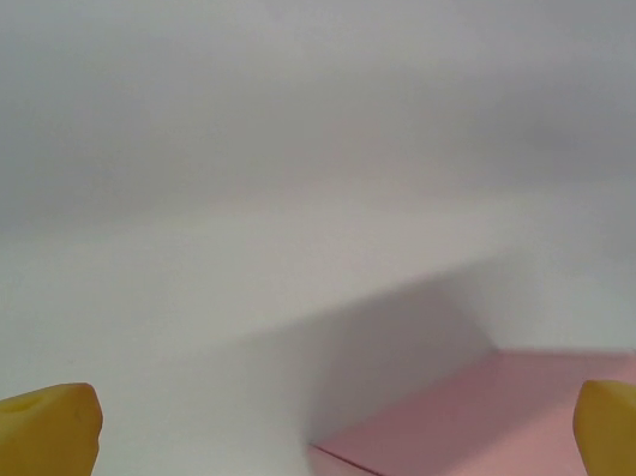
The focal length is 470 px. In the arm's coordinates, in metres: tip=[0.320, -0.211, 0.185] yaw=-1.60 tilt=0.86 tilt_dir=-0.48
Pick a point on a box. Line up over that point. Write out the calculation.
Box: at (475, 449)
Where the gripper would land: (177, 387)
Gap right in the image ≈ 0.105 m
Gap up in the image ≈ -0.023 m
Image right, in the arm's axes = (cos(yaw), sin(yaw)) = (cos(-1.60), sin(-1.60)) = (-0.029, -1.000)
Image up, in the arm's axes = (-sin(yaw), cos(yaw)) = (1.000, -0.029)
Move = gap right · image right + gap up · image up = 0.105 · (-0.029, -1.000) + (-0.023) · (1.000, -0.029) = (-0.026, -0.104) m
Target = tip + move = (0.320, -0.211) + (-0.026, -0.104) = (0.294, -0.315) m
Length of the move = √((-0.026)² + (-0.104)²) = 0.107 m
Already lined up (within 0.02 m)? 0.107 ≥ 0.02, so no
